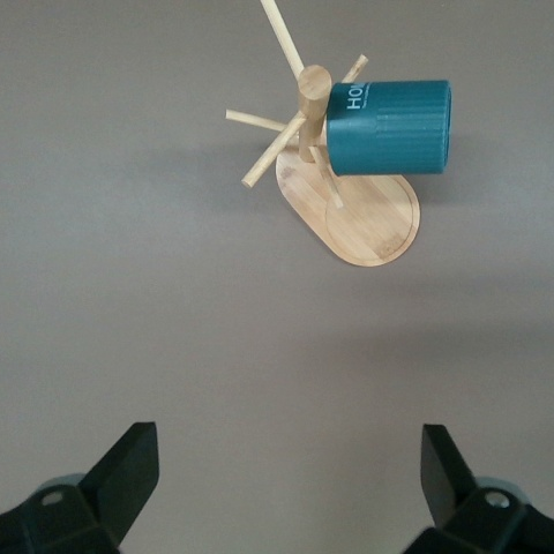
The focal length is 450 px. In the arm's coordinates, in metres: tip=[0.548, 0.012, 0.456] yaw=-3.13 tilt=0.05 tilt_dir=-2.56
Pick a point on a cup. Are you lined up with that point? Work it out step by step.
Cup: pixel (389, 127)
Going straight down, the gripper lands at: (298, 305)
Offset right in the image ~ 0.078 m
Offset up in the image ~ 0.171 m
Image right, in the arm's axes = (cos(yaw), sin(yaw)) = (cos(-3.13), sin(-3.13)) = (-1.000, -0.012)
Image up, in the arm's axes = (-sin(yaw), cos(yaw)) = (0.012, -1.000)
Move = offset right * image right + offset up * image up = 0.078 * (-1.000, -0.012) + 0.171 * (0.012, -1.000) = (-0.076, -0.172) m
New position = tip + move = (0.548, 0.012) + (-0.076, -0.172) = (0.472, -0.160) m
Length of the move = sqrt((-0.076)**2 + (-0.172)**2) = 0.188 m
Lined up (within 0.02 m)? 0.188 >= 0.02, so no
